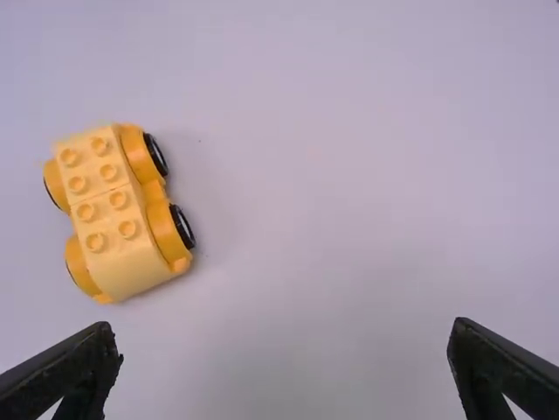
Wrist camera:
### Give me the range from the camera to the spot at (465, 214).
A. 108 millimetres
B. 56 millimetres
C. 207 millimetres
C. 207 millimetres

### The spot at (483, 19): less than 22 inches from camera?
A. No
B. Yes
B. Yes

